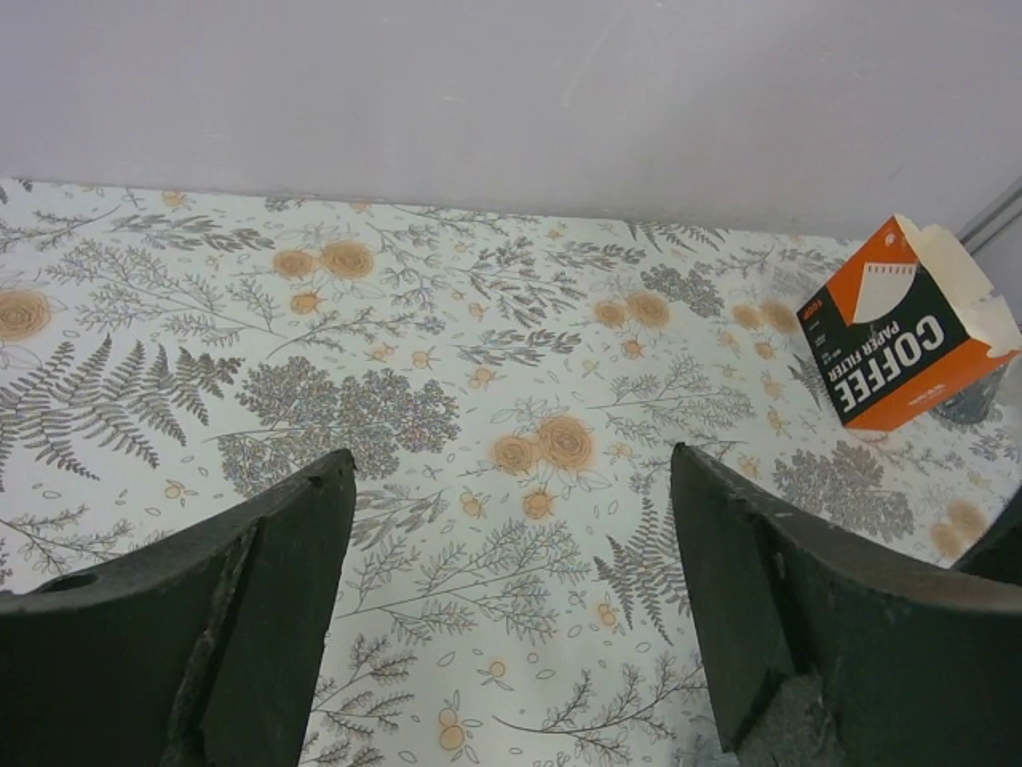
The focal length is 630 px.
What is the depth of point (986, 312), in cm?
47.5
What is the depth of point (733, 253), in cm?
64.5
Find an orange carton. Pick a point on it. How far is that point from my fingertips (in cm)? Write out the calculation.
Where the fingertips would meet: at (512, 468), depth ≈ 14.9 cm
Orange carton: at (906, 326), depth ≈ 49.8 cm
Ahead = object depth − fingertip depth = 49.8 − 14.9 = 34.9 cm
Right of the fingertips ≈ 31.2 cm
Down from the fingertips ≈ -6.7 cm
Total distance = √(ahead² + right² + down²) = √(34.9² + 31.2² + (-6.7)²) = 47.3 cm
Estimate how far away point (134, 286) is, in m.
0.42
